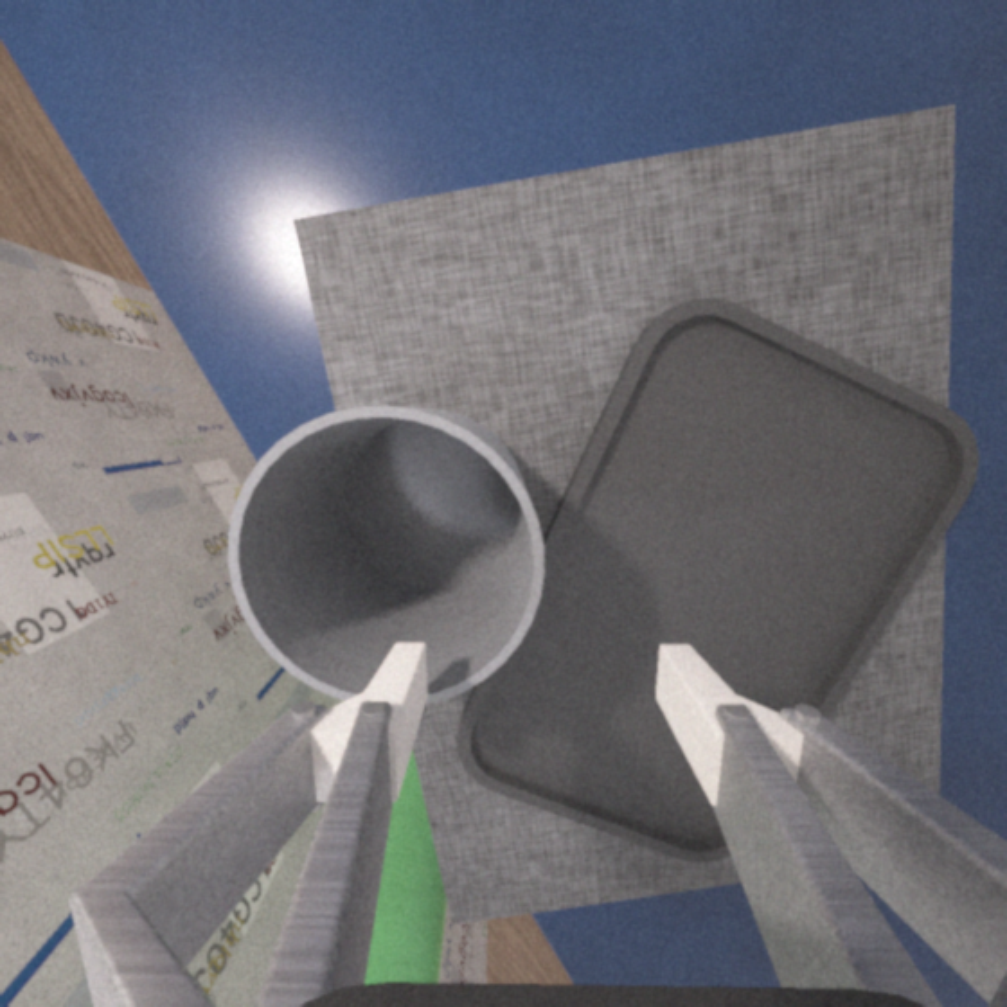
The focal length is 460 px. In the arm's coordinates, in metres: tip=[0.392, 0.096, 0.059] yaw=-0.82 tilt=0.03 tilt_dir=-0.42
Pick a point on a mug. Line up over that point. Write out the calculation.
Mug: at (387, 549)
Spot straight below the gripper: (522, 560)
Offset right in the image ≈ -0.067 m
Offset up in the image ≈ 0.007 m
Image right, in the arm's axes = (cos(yaw), sin(yaw)) = (cos(-0.82), sin(-0.82)) = (0.682, -0.731)
Image up, in the arm's axes = (-sin(yaw), cos(yaw)) = (0.731, 0.682)
Move = offset right × image right + offset up × image up = -0.067 × (0.682, -0.731) + 0.007 × (0.731, 0.682) = (-0.041, 0.054) m
Goal = tip + move = (0.392, 0.096) + (-0.041, 0.054) = (0.351, 0.150) m
Length of the move = √((-0.041)² + 0.054²) = 0.068 m
Already lined up (within 0.02 m)? 0.068 ≥ 0.02, so no
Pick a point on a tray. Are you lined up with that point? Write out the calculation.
Tray: at (718, 551)
Spot straight below the gripper: (522, 560)
Offset right in the image ≈ 0.098 m
Offset up in the image ≈ 0.006 m
Image right, in the arm's axes = (cos(yaw), sin(yaw)) = (cos(-0.82), sin(-0.82)) = (0.682, -0.731)
Image up, in the arm's axes = (-sin(yaw), cos(yaw)) = (0.731, 0.682)
Move = offset right × image right + offset up × image up = 0.098 × (0.682, -0.731) + 0.006 × (0.731, 0.682) = (0.071, -0.068) m
Goal = tip + move = (0.392, 0.096) + (0.071, -0.068) = (0.463, 0.028) m
Length of the move = √(0.071² + (-0.068)²) = 0.098 m
Lined up (within 0.02 m)? 0.098 ≥ 0.02, so no
